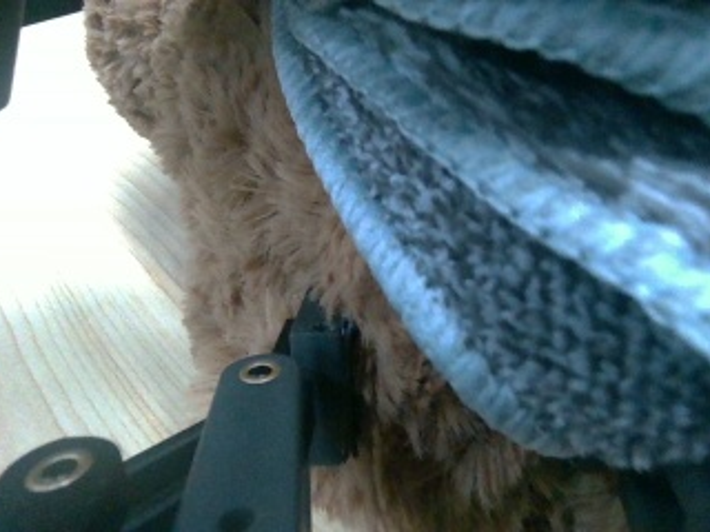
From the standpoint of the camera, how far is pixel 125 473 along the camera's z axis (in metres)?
0.063

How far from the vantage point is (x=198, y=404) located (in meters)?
0.153

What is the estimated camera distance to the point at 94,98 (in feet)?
1.049

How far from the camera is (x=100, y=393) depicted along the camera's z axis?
16.2cm

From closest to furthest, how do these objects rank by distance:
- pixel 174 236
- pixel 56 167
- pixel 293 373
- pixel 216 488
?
1. pixel 216 488
2. pixel 293 373
3. pixel 174 236
4. pixel 56 167

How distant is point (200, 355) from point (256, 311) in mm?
47

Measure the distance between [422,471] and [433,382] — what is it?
0.65 inches

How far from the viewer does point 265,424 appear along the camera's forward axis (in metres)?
0.064

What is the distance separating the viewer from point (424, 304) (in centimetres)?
6.8

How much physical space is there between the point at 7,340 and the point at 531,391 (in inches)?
7.50

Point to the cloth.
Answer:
(597, 222)

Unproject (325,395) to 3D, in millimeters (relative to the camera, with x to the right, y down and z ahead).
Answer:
(-5, 22, 82)

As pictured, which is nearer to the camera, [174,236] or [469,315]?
[469,315]

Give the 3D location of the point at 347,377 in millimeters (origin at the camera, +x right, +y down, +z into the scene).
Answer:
(-1, 19, 82)

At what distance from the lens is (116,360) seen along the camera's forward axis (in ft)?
0.560

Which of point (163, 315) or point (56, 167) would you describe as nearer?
point (163, 315)

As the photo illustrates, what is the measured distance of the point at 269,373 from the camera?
0.076 metres

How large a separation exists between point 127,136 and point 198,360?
17.7 cm
